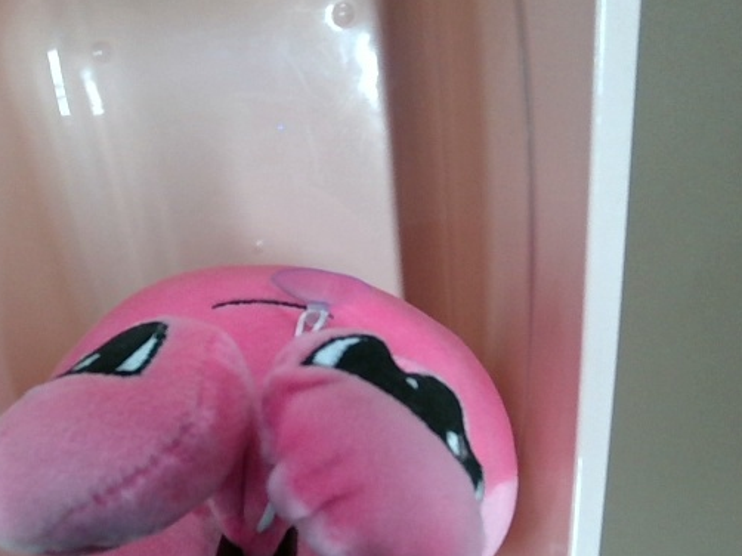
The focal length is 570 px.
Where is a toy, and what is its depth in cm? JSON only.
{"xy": [244, 404], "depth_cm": 12.2}
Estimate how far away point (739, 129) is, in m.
0.29
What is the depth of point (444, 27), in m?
0.26
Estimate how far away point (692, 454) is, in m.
0.36
